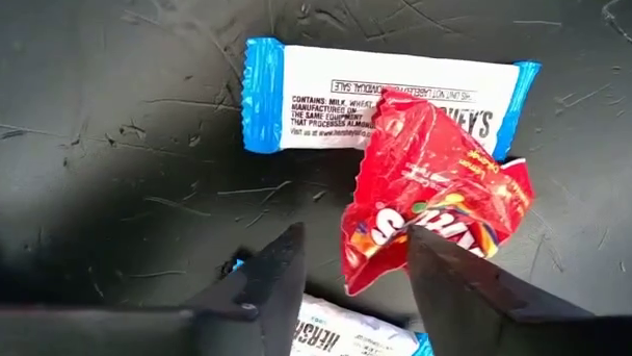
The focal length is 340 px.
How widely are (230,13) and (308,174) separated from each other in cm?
5.6

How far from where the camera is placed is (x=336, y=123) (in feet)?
0.35

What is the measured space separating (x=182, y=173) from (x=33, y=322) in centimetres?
8.2

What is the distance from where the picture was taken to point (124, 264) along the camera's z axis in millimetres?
124

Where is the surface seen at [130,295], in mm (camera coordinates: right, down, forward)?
(-72, 45, 129)

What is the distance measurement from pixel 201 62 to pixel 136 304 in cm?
9.6

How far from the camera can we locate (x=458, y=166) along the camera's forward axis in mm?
96

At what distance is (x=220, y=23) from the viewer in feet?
0.33

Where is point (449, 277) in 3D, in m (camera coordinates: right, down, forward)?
(0.028, 0.021, 0.071)

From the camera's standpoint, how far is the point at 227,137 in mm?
112

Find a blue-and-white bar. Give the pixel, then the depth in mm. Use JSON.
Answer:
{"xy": [333, 71], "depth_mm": 101}

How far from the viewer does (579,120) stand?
127mm

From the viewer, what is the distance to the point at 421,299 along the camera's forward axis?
8.8cm

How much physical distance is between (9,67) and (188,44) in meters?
0.05

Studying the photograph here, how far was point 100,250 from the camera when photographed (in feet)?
0.40

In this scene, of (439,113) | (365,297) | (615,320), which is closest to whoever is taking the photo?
(615,320)

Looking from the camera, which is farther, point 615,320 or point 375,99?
point 375,99

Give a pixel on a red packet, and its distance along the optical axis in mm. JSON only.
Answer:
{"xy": [436, 200], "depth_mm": 96}

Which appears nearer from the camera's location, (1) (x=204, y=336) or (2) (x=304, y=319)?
(1) (x=204, y=336)
